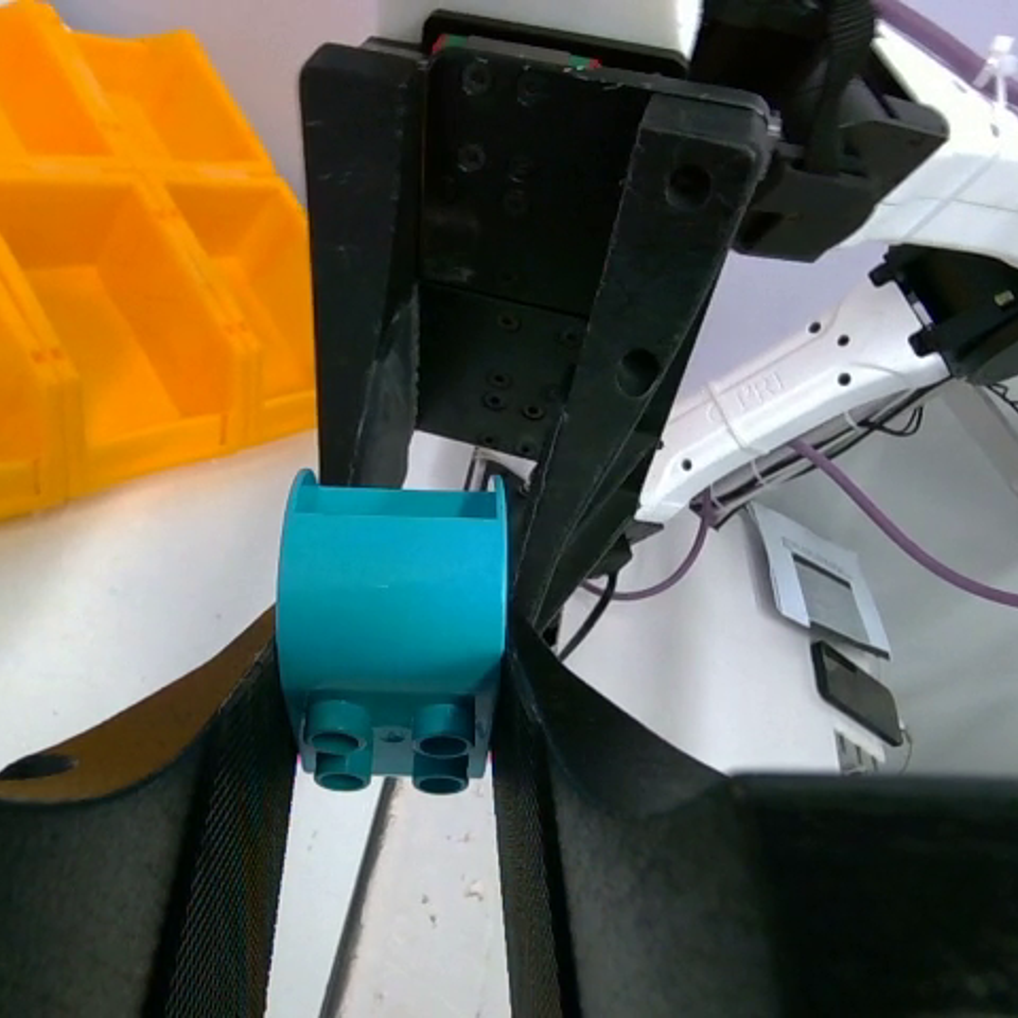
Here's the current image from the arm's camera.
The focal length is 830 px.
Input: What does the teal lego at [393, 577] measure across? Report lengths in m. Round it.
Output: approximately 0.03 m
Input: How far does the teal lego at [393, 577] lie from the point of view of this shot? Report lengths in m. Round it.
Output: approximately 0.11 m
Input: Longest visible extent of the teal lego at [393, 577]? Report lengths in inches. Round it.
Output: approximately 2 in
